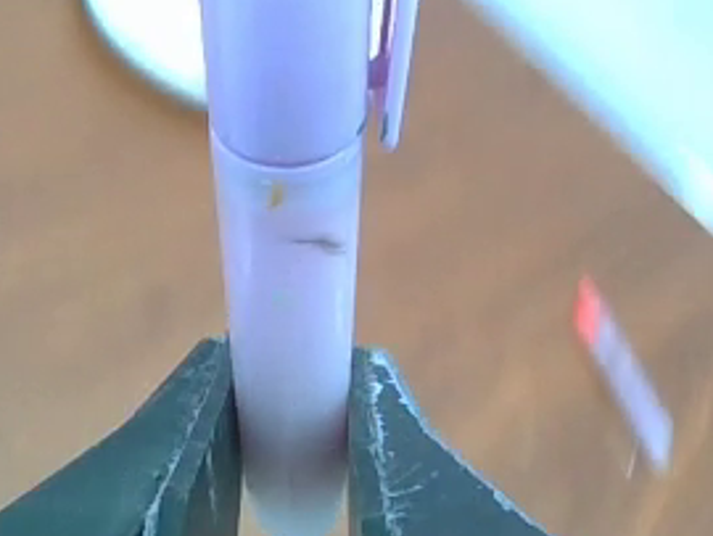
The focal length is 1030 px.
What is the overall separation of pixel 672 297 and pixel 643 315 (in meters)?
0.033

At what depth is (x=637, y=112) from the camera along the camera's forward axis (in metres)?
0.810

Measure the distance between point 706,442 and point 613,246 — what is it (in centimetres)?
14.2

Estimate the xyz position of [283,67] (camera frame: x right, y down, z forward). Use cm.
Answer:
(-0.6, -1.7, 8.4)

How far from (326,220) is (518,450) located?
1.496 feet

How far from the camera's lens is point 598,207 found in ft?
2.265

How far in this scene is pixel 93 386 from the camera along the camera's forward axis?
1.534 ft

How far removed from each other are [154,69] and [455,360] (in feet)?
0.779

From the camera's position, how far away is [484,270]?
2.005ft

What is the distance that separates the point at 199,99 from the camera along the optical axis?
0.593 m

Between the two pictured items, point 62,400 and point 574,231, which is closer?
point 62,400

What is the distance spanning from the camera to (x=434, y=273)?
59.4 cm

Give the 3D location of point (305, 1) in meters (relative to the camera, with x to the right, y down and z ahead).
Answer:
(-0.004, -0.021, 0.080)

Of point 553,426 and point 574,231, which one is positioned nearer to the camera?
point 553,426

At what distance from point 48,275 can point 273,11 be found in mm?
438

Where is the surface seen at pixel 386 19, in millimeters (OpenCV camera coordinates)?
(3, -22, 89)

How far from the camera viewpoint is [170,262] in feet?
1.731

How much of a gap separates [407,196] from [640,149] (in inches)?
8.77

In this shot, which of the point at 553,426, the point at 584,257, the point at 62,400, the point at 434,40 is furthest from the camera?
the point at 434,40

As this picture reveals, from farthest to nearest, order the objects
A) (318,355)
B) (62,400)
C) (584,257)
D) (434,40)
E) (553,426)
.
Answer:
(434,40) > (584,257) > (553,426) > (62,400) > (318,355)

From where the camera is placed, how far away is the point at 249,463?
0.434 ft

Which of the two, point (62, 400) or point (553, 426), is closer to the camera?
point (62, 400)

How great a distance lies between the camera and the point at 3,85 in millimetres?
558
